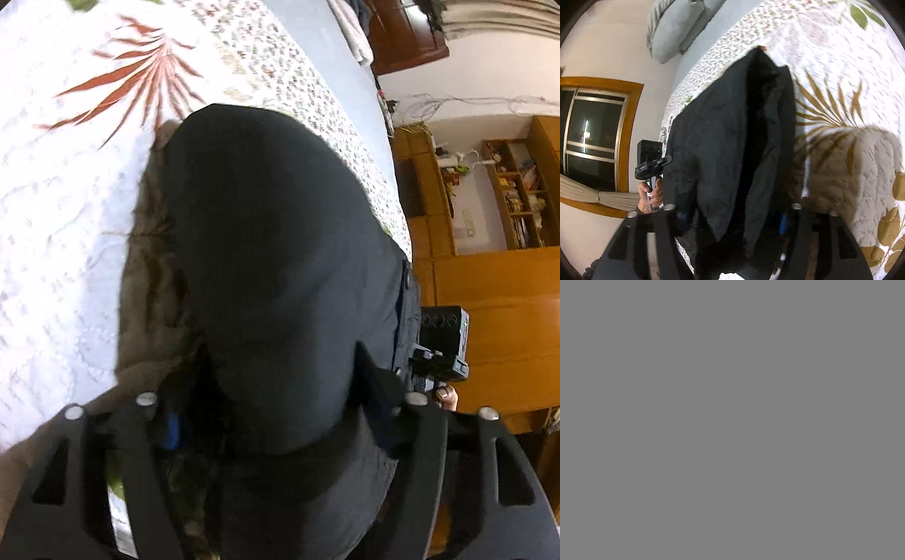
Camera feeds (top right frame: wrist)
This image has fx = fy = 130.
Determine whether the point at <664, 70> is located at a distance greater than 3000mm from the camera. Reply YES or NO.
NO.
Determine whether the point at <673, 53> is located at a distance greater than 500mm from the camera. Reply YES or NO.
YES.
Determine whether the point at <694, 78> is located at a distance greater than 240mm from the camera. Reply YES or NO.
YES.
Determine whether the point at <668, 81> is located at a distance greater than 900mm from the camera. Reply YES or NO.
YES.
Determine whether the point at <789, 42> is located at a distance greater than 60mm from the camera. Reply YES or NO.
YES.
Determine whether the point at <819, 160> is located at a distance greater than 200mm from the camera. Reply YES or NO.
NO.
